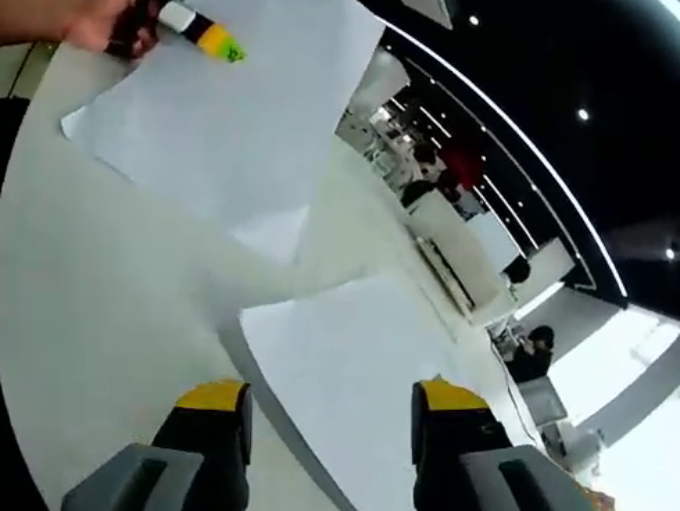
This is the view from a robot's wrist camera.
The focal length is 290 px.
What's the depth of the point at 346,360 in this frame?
0.20 meters
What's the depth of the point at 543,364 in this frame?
1.88 meters
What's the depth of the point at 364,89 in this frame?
5.66 meters
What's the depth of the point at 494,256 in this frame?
0.97 meters
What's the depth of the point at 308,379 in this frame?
0.16 meters
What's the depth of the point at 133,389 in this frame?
0.08 meters
